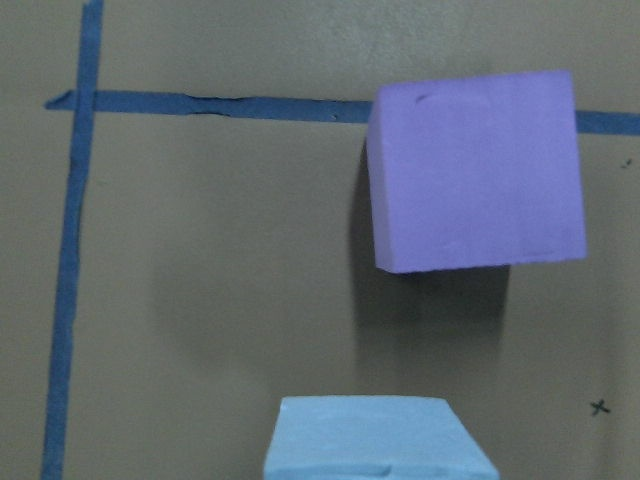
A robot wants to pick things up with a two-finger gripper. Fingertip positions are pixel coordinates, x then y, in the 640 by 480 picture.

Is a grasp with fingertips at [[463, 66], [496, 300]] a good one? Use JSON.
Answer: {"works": true}

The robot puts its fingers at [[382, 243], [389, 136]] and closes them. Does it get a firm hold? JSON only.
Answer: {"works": false, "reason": "too_narrow"}

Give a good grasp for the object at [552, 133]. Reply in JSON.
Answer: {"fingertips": [[438, 74], [471, 299]]}

